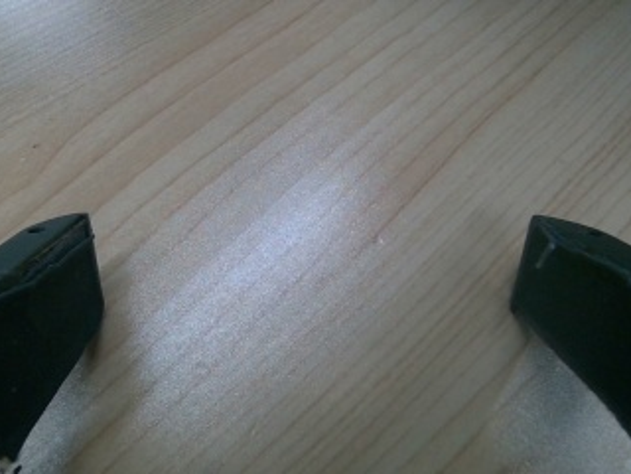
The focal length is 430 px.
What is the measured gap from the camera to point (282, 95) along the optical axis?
0.397 ft

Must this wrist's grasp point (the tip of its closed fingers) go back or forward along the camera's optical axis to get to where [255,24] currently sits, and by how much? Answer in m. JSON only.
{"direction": "forward", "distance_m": 0.018}

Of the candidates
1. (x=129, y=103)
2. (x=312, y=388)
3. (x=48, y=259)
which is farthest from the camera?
(x=129, y=103)

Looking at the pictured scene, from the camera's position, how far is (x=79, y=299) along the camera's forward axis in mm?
74

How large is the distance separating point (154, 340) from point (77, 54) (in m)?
0.089

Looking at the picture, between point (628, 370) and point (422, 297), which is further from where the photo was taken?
point (422, 297)

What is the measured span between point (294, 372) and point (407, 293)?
3.2 centimetres

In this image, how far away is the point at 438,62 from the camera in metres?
0.131

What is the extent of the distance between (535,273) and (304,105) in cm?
7.3

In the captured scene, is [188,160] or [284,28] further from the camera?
[284,28]

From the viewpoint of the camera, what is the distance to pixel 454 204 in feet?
0.370

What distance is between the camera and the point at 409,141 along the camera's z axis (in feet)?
0.390

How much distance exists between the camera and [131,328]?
9.3 centimetres

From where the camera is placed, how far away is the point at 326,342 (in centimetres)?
9.6

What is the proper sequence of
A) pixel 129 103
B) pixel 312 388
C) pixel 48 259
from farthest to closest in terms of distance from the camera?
pixel 129 103
pixel 312 388
pixel 48 259

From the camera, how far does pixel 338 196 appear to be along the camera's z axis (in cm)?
11.0

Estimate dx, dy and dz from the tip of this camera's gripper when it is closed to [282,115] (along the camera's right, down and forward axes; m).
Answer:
(-0.010, -0.036, 0.006)

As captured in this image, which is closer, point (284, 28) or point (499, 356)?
point (499, 356)

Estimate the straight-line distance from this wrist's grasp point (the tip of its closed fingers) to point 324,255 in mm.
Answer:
9

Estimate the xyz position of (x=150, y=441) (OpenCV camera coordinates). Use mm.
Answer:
(-34, 42, 85)

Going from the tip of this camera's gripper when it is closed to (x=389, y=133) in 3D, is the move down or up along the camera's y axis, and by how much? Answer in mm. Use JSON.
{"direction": "up", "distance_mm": 30}

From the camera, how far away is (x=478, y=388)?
9.6cm

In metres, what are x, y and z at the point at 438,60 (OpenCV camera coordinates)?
(0.037, -0.053, 0.131)

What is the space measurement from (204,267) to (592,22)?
0.469ft

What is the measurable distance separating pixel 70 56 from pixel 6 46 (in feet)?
0.065

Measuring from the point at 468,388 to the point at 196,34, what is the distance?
12.1cm

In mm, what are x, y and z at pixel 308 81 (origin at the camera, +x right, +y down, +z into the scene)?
(-2, -45, 124)
